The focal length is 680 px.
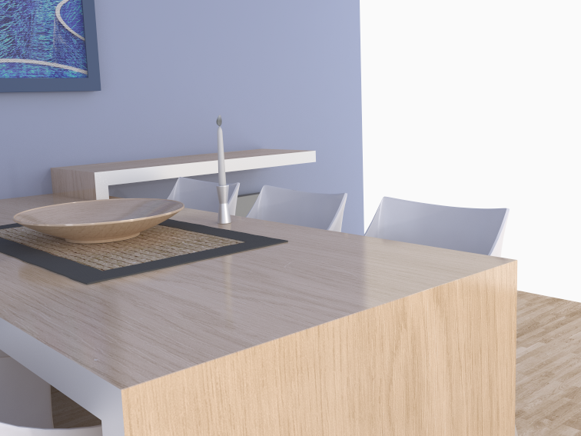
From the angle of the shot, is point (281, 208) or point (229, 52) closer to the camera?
point (281, 208)

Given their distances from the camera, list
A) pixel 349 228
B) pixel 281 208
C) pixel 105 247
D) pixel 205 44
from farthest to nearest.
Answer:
pixel 349 228 → pixel 205 44 → pixel 281 208 → pixel 105 247

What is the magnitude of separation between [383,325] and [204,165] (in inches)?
82.4

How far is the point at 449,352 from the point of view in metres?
1.42

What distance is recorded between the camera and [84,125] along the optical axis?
3.29 m

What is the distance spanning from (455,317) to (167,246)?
0.81 meters

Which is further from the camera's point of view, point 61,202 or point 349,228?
point 349,228

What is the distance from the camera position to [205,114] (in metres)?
3.76

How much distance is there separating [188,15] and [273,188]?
150 centimetres

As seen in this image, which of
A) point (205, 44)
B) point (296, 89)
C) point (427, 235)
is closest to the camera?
point (427, 235)

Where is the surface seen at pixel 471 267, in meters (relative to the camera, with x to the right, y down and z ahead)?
(0.40, 0.11, 1.52)

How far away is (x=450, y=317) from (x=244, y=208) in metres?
2.57

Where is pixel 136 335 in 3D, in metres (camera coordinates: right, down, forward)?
(-0.26, 0.20, 1.13)

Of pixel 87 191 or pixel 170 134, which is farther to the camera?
pixel 170 134

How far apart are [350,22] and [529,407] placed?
9.27 feet

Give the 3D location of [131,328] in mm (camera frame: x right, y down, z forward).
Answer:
(-273, 190, 1169)

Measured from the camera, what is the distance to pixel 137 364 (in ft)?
3.29

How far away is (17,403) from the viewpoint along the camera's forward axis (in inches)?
56.2

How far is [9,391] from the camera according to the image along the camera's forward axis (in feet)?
4.64

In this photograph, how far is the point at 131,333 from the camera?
114 cm

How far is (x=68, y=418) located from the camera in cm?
246

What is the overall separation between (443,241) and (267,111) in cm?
220

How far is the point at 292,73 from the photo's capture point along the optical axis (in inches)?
163
